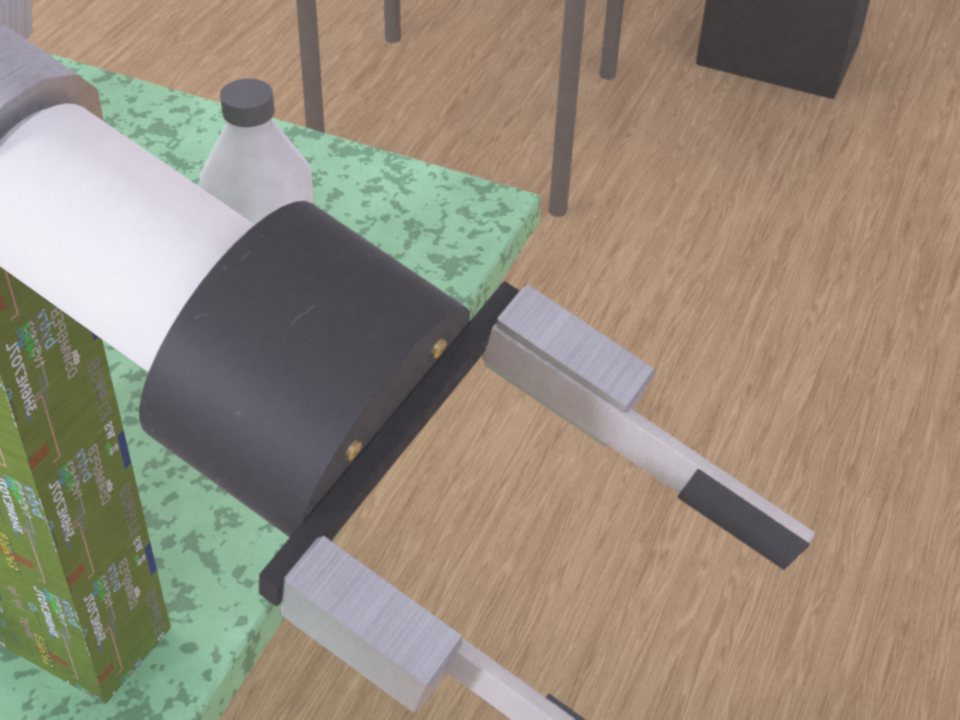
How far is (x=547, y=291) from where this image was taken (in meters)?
1.92

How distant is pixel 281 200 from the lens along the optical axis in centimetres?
80.1

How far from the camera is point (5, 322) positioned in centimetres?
53.3

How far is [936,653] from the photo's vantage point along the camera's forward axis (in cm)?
151.1

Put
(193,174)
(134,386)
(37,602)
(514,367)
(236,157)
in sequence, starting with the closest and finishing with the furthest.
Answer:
1. (514,367)
2. (37,602)
3. (236,157)
4. (134,386)
5. (193,174)

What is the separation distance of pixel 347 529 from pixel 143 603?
0.90 m

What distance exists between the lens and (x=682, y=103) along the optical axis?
225.2 cm

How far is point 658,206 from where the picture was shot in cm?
205.8

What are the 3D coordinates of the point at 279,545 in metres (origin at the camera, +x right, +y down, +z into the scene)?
(-0.117, 0.108, 0.795)

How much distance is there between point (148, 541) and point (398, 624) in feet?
1.41

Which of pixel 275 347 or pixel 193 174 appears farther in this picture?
pixel 193 174

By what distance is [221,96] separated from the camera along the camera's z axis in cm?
77.7

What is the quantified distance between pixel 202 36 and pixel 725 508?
2177mm

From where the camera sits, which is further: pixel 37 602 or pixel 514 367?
pixel 37 602

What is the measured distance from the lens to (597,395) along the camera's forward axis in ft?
1.10

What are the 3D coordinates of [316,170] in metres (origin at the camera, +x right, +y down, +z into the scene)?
(-0.126, -0.145, 1.048)

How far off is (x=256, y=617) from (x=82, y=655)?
0.10 metres

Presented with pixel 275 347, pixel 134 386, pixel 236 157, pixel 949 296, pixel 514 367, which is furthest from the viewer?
pixel 949 296

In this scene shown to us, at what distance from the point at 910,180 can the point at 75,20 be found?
4.709 ft

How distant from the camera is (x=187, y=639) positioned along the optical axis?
0.75 metres

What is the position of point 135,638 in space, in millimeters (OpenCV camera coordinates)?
(-182, 147, 721)

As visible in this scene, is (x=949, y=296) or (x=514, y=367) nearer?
(x=514, y=367)

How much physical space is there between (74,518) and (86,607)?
0.201 ft
